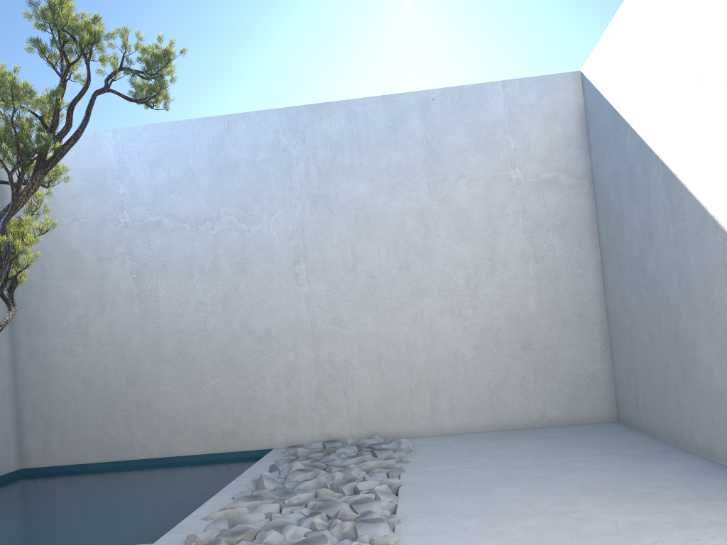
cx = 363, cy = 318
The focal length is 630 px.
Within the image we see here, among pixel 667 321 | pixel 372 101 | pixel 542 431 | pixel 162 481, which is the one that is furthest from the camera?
pixel 372 101

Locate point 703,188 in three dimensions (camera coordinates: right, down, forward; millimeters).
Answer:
(1689, -643, 3116)

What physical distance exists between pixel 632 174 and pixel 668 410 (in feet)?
4.94

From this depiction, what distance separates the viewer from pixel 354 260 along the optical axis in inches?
198

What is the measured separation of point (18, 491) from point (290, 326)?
89.9 inches

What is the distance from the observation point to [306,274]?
5.07 m

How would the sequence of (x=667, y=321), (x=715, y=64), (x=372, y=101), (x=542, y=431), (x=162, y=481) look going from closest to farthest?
(x=715, y=64) < (x=667, y=321) < (x=162, y=481) < (x=542, y=431) < (x=372, y=101)

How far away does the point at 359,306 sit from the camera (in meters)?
5.03

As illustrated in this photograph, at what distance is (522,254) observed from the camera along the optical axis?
16.2 feet

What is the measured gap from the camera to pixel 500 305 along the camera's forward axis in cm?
493

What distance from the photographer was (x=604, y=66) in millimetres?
4379

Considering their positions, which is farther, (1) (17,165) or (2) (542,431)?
(2) (542,431)

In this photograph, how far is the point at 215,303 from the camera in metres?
5.12

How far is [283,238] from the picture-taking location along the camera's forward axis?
5.09m

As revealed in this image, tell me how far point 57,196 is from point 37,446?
2090 millimetres

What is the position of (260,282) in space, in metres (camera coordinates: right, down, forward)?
(-0.83, -0.29, 5.10)

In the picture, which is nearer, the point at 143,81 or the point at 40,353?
the point at 143,81

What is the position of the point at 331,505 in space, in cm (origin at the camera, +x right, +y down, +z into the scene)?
(-15, 89, 299)

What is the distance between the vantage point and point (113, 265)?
5208mm

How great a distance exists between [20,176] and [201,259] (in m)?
2.60

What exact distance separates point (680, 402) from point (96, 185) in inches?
183

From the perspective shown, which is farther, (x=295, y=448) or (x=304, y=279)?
(x=304, y=279)

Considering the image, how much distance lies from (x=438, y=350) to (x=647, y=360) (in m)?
1.53
